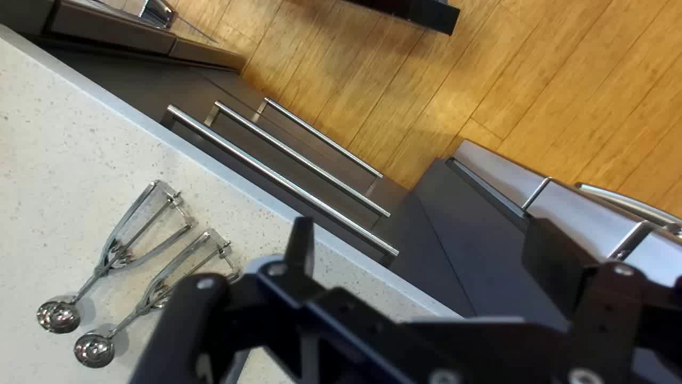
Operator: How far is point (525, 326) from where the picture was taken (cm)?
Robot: 9.7
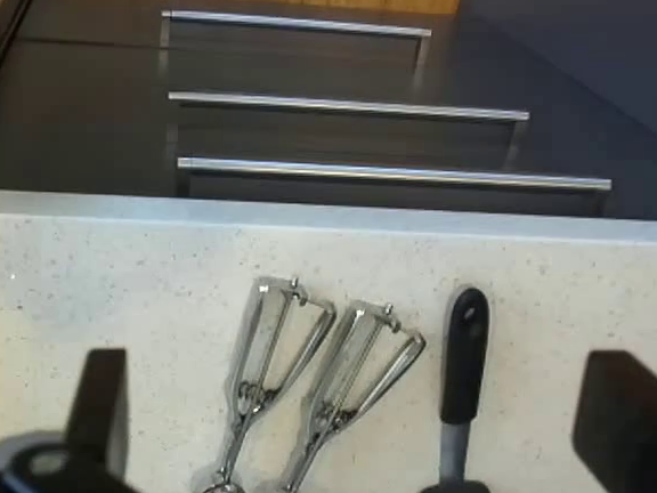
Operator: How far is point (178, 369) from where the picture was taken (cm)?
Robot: 58.9
